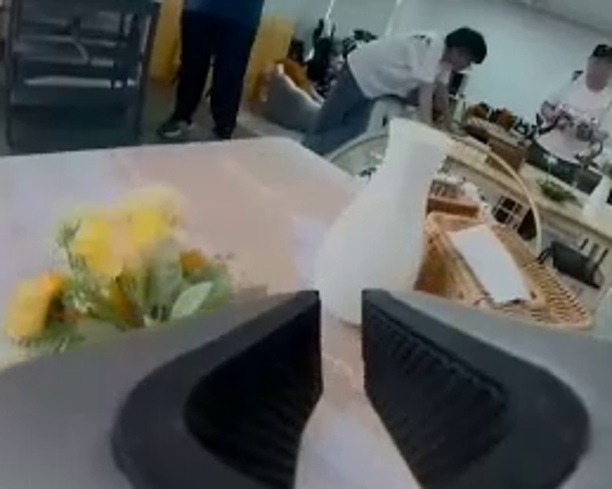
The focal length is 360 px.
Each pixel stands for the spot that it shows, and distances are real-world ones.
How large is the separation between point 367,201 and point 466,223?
149 mm

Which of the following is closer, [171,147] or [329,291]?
[329,291]

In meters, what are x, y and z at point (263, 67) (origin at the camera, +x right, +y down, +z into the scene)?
(-0.526, -1.990, 3.723)

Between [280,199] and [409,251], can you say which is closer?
[409,251]

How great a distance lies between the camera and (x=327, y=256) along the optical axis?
351 mm

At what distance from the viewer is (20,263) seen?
0.979 ft

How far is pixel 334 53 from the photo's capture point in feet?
13.758

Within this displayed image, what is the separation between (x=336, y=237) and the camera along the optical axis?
34.3 centimetres

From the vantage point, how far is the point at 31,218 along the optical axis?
337 millimetres

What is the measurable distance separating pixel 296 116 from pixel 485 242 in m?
3.233

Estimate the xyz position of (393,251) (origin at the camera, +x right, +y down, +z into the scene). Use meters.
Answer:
(0.076, 0.008, 0.314)

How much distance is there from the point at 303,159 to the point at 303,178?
70mm

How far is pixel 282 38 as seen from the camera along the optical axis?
11.898 feet

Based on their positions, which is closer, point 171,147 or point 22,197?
point 22,197

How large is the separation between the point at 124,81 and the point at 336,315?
214.5 centimetres

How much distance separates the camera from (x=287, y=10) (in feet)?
12.011

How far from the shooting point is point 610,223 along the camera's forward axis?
5.182 feet

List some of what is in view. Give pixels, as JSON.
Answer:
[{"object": "flowers", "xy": [119, 270]}]
